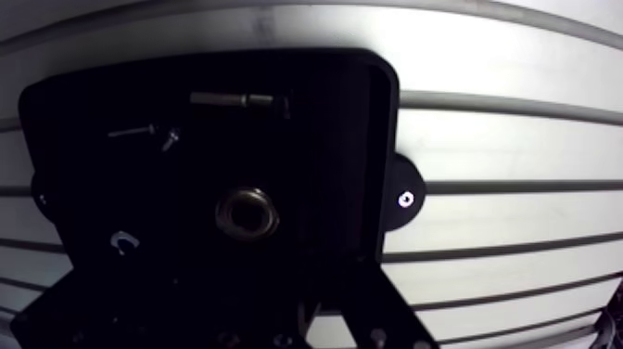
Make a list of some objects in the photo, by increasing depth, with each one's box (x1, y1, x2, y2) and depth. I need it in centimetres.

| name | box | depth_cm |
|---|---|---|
| small metal screw | [162, 128, 180, 152] | 16.4 |
| small metal screw | [398, 190, 414, 208] | 18.1 |
| round metal ring | [215, 187, 279, 241] | 18.4 |

